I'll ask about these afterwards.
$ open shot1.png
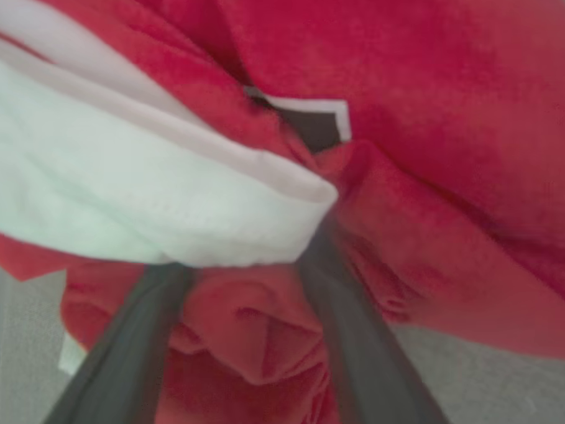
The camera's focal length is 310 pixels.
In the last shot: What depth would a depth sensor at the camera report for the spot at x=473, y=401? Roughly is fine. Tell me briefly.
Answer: It's about 10cm away.
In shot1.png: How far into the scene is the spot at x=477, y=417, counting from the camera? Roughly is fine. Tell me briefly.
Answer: Roughly 10cm.
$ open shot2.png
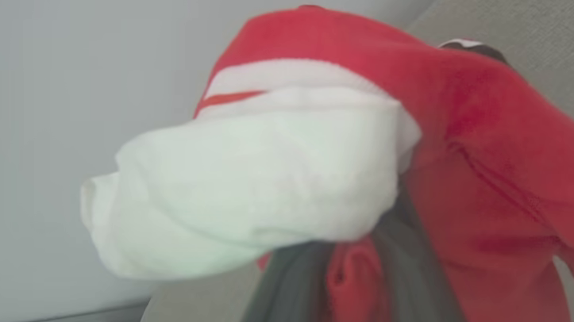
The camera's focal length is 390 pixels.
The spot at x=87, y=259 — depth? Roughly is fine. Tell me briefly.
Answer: Close to 63cm.
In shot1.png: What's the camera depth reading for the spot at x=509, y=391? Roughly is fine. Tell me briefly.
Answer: The camera is 10cm from the spot at x=509, y=391.
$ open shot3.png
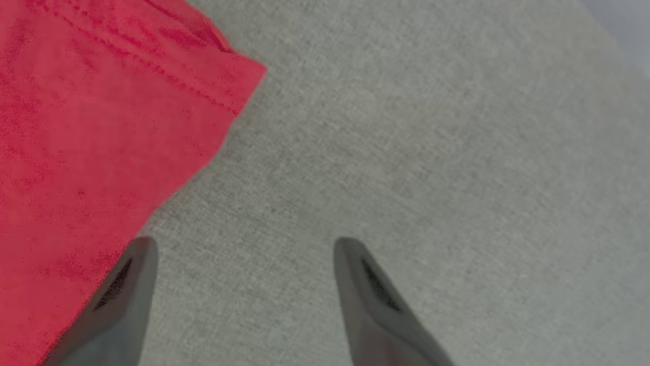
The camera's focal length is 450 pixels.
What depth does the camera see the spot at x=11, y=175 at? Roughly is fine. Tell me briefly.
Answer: Close to 12cm.
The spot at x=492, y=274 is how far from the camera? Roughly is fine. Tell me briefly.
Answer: 22cm.
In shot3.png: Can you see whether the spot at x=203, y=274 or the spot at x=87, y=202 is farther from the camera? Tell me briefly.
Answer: The spot at x=203, y=274 is deeper.
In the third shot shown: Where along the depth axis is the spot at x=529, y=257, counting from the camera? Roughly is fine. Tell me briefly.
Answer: Approximately 23cm.
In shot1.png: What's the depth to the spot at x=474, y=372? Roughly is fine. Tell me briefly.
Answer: 9cm, roughly.
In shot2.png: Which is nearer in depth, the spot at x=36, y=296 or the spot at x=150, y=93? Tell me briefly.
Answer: That would be the spot at x=150, y=93.
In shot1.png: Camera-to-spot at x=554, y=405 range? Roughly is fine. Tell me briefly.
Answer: It's 9cm away.
